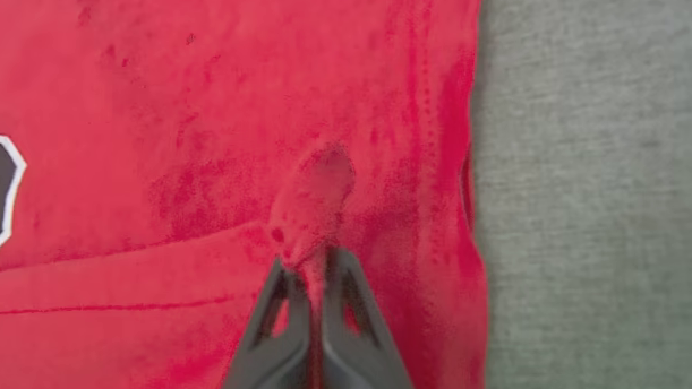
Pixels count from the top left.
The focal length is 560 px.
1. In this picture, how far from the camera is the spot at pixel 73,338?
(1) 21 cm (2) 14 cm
(2) 14 cm
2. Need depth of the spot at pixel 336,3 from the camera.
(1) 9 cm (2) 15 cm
(2) 15 cm
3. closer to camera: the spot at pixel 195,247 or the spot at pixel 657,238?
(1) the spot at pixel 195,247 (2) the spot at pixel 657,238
(2) the spot at pixel 657,238
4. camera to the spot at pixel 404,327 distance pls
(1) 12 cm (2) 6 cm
(1) 12 cm
